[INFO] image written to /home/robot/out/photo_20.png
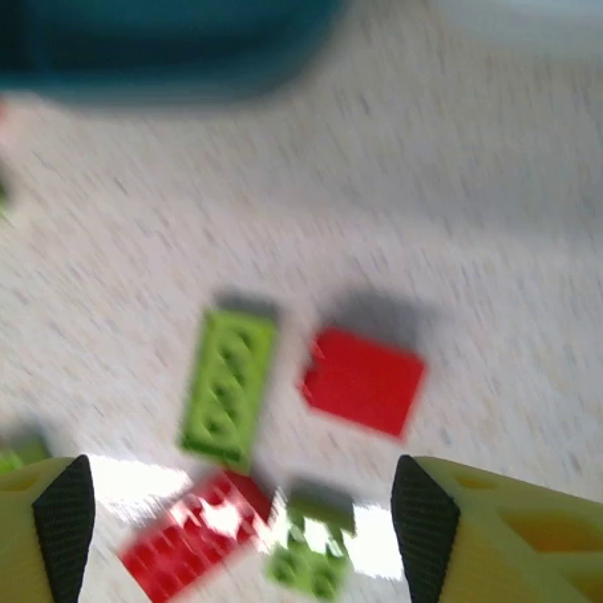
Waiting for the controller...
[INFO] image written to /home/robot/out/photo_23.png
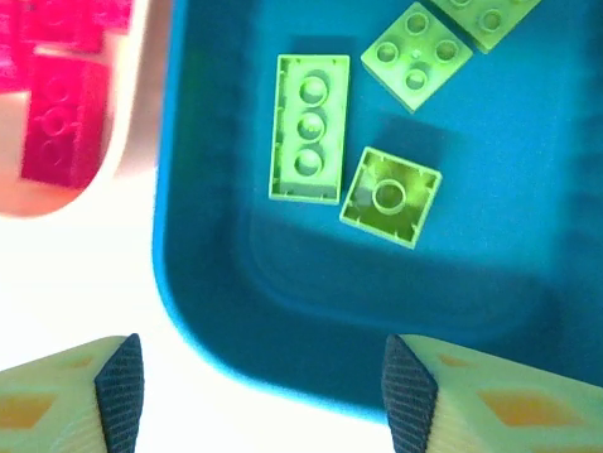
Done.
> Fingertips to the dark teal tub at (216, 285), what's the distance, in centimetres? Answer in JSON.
{"estimate_cm": 12.3}
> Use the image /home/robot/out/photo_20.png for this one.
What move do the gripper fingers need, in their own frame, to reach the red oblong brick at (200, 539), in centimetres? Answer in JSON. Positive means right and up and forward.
{"right_cm": -1.6, "up_cm": -11.9, "forward_cm": 8.1}
